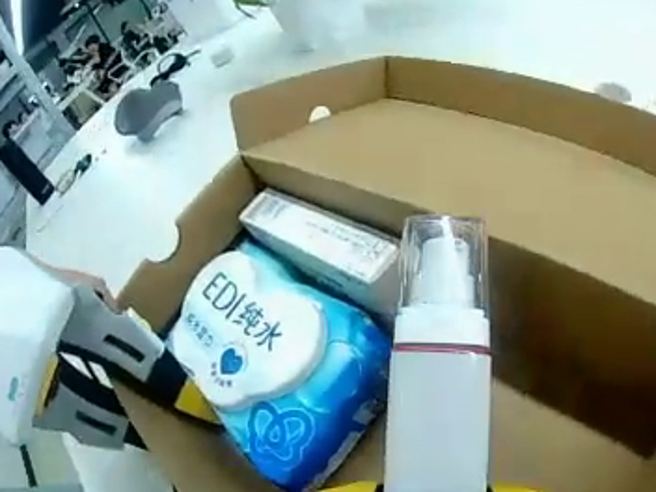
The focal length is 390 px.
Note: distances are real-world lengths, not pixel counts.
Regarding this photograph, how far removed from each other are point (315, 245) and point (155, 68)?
4.438 ft

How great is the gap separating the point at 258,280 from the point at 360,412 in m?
0.089

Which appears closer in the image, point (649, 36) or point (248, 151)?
point (248, 151)

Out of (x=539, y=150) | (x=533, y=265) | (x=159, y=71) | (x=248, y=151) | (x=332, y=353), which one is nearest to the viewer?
(x=533, y=265)

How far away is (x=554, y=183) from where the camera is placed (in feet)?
0.568

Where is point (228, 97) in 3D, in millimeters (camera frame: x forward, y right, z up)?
(604, -172, 244)

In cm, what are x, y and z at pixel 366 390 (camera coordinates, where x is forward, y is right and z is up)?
(17.3, 1.6, -6.7)

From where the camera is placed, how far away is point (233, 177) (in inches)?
9.89

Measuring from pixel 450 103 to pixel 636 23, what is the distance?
0.437 m

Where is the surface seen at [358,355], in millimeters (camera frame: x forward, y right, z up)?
(173, 13, -49)

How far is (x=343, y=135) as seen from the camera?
251 millimetres

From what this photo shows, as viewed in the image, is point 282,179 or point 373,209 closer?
point 373,209

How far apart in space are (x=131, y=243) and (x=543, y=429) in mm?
457

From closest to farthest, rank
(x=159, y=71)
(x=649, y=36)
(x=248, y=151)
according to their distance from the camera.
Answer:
(x=248, y=151), (x=649, y=36), (x=159, y=71)

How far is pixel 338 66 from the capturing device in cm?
28.7

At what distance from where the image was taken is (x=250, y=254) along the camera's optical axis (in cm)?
24.4

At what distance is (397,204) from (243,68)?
64.9cm

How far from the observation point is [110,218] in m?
0.517

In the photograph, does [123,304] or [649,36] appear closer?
[123,304]

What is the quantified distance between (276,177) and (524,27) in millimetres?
448

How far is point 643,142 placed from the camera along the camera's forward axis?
0.602ft

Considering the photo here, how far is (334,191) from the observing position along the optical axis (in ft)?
0.657

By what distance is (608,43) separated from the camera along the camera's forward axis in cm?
36.4
